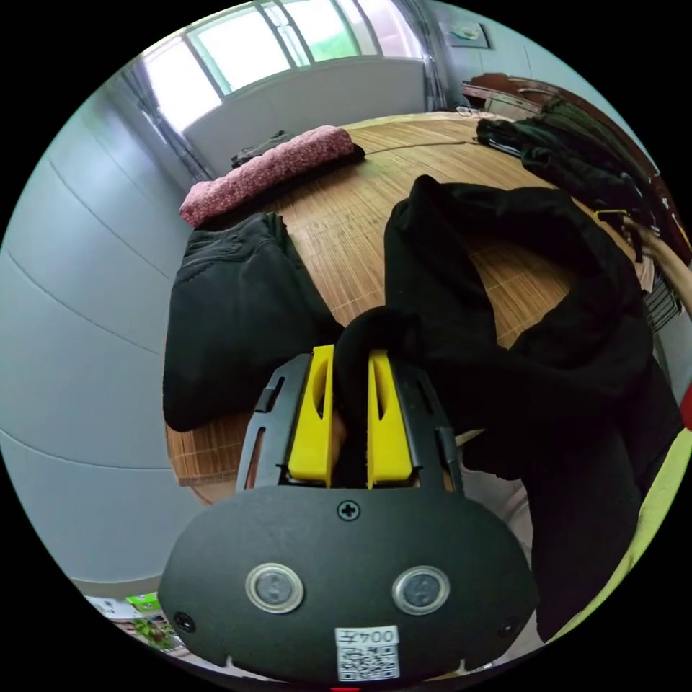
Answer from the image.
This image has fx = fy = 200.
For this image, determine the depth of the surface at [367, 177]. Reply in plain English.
The camera is separated from the surface at [367, 177] by 435 millimeters.
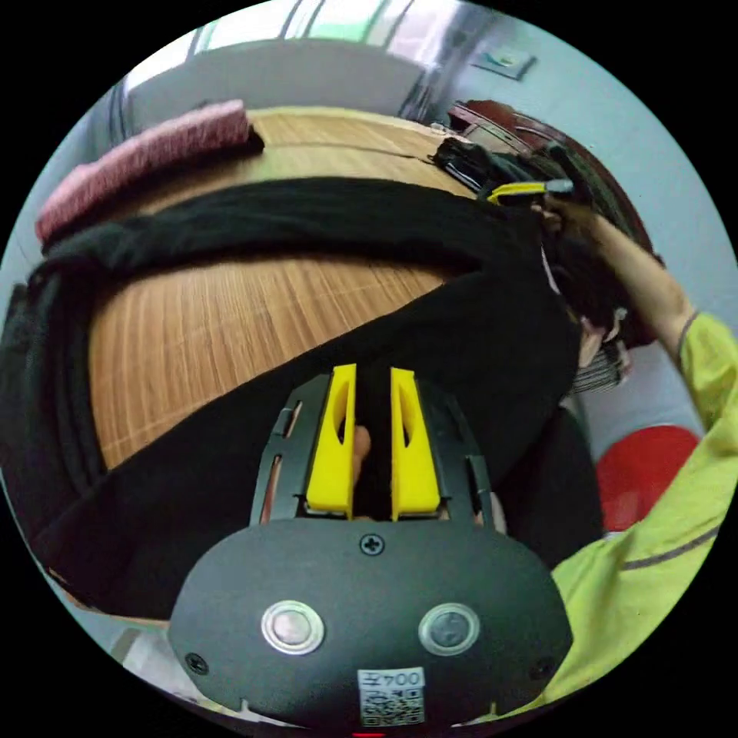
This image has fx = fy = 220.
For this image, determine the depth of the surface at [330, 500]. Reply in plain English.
The camera is separated from the surface at [330, 500] by 62 millimeters.
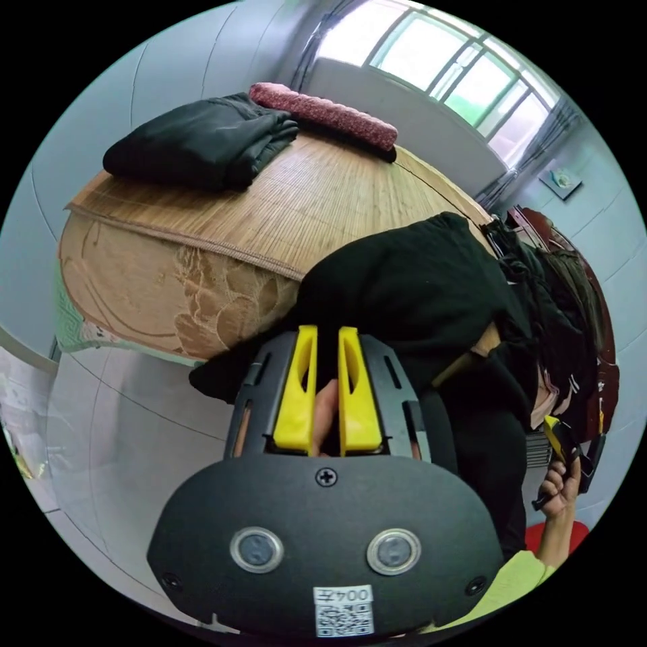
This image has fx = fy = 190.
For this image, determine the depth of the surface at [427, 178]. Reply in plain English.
The camera is separated from the surface at [427, 178] by 670 millimeters.
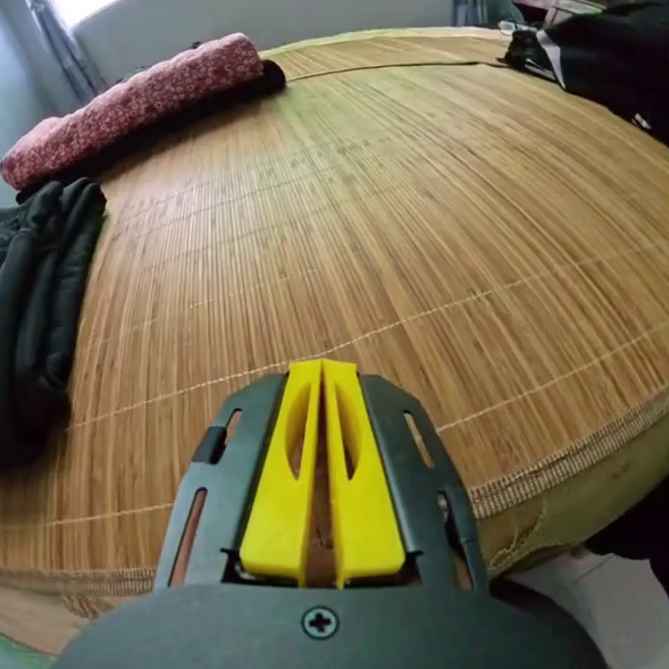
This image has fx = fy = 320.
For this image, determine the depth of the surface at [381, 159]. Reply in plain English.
The camera is separated from the surface at [381, 159] by 307 millimeters.
